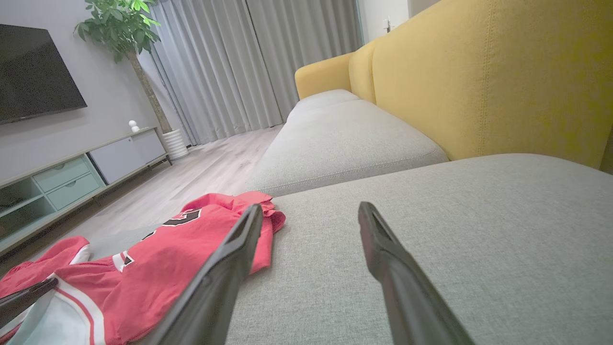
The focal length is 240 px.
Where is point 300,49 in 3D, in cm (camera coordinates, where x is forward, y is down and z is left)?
(320.0, -194.9, 9.0)

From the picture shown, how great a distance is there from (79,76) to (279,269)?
3227 mm

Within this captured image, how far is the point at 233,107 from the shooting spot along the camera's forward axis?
3.586 metres

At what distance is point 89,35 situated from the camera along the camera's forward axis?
2.380 m

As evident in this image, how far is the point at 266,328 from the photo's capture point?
19.9 centimetres

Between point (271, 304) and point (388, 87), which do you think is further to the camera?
point (388, 87)

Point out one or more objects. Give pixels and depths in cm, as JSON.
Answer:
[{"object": "garment", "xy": [191, 245], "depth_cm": 26.3}, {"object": "yellow backrest", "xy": [479, 76], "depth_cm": 45.7}]

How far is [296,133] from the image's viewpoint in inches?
36.36

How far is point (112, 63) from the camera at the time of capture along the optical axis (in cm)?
263.9

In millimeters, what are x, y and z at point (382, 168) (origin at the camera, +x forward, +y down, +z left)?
(561, -54, -180)

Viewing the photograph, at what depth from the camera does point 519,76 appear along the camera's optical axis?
42.3cm

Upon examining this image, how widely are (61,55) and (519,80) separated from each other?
10.998 feet

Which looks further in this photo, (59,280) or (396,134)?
(396,134)

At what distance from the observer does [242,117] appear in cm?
363.7

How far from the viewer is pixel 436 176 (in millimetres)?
371

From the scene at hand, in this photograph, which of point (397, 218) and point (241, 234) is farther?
point (397, 218)

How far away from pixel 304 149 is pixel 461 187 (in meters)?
0.466

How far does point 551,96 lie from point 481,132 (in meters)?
0.130
